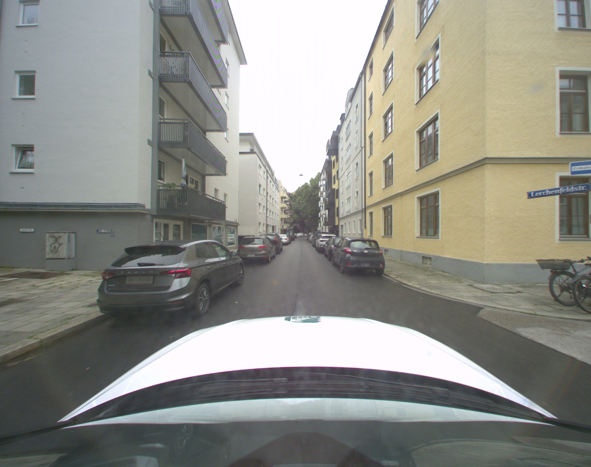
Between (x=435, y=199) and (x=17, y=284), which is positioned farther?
(x=435, y=199)

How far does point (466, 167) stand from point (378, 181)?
8.93m

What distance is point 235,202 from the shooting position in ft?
68.9

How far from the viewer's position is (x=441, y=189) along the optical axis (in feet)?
30.2

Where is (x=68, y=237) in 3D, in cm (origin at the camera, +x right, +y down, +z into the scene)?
(-839, 20, 803)

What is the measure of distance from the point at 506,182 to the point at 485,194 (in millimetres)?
774

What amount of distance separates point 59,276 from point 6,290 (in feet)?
6.22

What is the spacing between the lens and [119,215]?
8325 millimetres

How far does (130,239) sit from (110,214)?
1210 millimetres

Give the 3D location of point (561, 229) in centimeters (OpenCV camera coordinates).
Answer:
(863, -10, 730)

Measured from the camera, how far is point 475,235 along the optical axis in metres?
7.40

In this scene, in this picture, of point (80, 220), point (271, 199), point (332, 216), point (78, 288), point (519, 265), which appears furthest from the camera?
point (271, 199)

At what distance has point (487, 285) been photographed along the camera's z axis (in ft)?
22.1

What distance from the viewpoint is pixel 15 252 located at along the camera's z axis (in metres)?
8.31

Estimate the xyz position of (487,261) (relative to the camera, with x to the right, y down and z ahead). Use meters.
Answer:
(5.97, 0.91, 7.04)

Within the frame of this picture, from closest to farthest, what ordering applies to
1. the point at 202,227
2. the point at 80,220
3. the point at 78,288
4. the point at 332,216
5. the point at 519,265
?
1. the point at 78,288
2. the point at 519,265
3. the point at 80,220
4. the point at 202,227
5. the point at 332,216

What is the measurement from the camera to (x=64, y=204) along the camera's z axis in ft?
27.2

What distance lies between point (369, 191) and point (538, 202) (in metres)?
12.3

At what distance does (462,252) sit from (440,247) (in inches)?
49.9

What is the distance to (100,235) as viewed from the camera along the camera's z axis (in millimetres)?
8313

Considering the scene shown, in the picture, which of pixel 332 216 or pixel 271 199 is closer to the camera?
pixel 332 216

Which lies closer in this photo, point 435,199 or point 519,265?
point 519,265

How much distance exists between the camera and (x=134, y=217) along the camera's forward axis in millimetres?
8351
